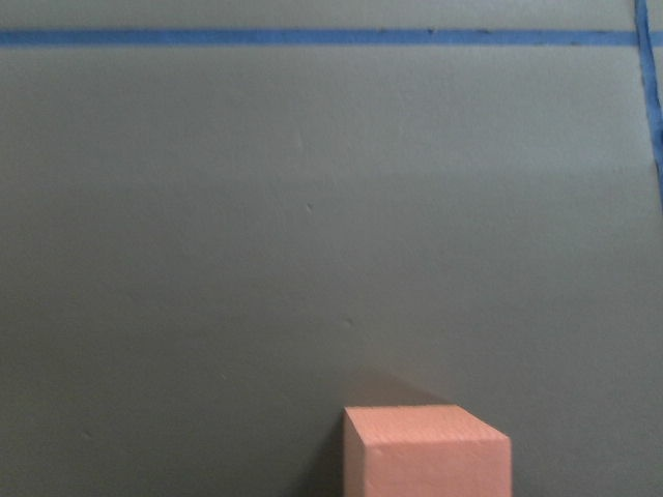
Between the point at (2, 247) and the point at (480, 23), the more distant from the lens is the point at (480, 23).
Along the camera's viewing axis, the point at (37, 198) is 23.8 cm out.
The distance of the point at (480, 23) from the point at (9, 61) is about 25.4 cm.
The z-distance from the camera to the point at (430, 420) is 22.4 cm.
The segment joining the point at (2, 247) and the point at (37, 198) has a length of 2.9 cm.
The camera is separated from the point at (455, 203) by 26.4 cm.
